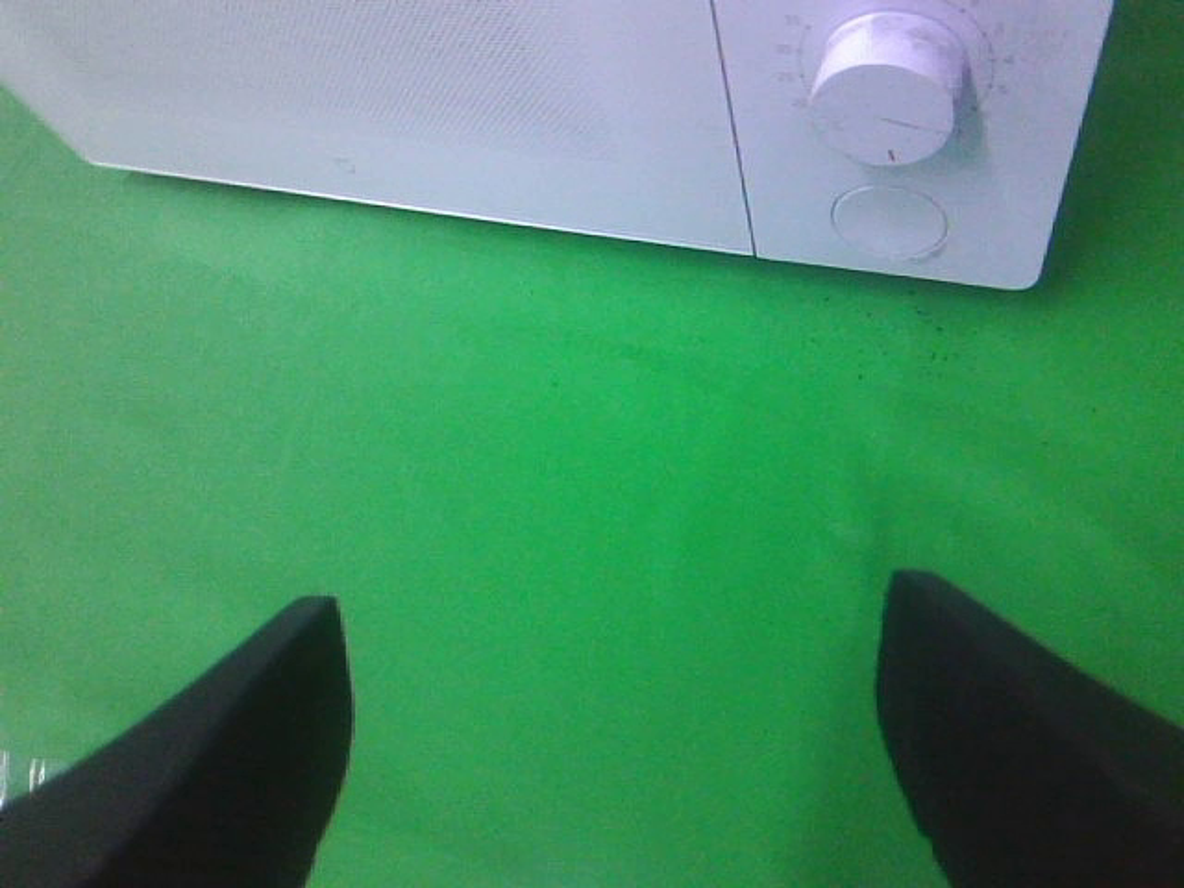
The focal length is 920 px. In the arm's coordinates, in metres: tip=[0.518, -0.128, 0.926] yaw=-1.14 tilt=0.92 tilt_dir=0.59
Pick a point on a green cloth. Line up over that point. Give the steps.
Green cloth: at (605, 489)
Where the gripper would land: (708, 827)
Gap right in the image: about -0.028 m
Gap up in the image: about 0.110 m
Image right, in the arm's axes = (cos(yaw), sin(yaw)) = (cos(-1.14), sin(-1.14)) = (0.418, -0.909)
Image up, in the arm's axes = (-sin(yaw), cos(yaw)) = (0.909, 0.418)
Move = gap right * image right + gap up * image up = -0.028 * (0.418, -0.909) + 0.110 * (0.909, 0.418) = (0.088, 0.071) m
New position = tip + move = (0.518, -0.128) + (0.088, 0.071) = (0.606, -0.057) m
Length of the move = sqrt(0.088^2 + 0.071^2) = 0.113 m
Lined up before moving (within 0.02 m)? 0.113 >= 0.02, so no
